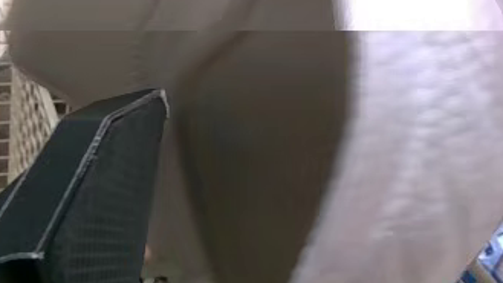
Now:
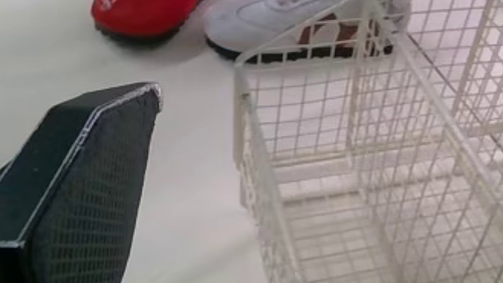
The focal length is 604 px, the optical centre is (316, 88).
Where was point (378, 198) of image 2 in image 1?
out of view
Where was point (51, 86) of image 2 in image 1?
out of view
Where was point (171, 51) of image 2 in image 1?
out of view
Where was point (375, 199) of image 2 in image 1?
out of view
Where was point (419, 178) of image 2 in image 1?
out of view
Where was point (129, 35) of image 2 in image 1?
out of view
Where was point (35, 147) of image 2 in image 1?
on the gripper
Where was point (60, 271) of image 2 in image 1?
on the gripper
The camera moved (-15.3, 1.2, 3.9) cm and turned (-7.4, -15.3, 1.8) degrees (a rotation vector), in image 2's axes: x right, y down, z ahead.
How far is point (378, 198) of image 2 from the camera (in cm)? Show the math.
Same point in image 1: out of view, so can't triangulate
Estimated depth ≈ 34.7 cm
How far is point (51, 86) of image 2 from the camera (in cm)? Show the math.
Same point in image 1: out of view, so can't triangulate
Estimated depth ≈ 42.2 cm
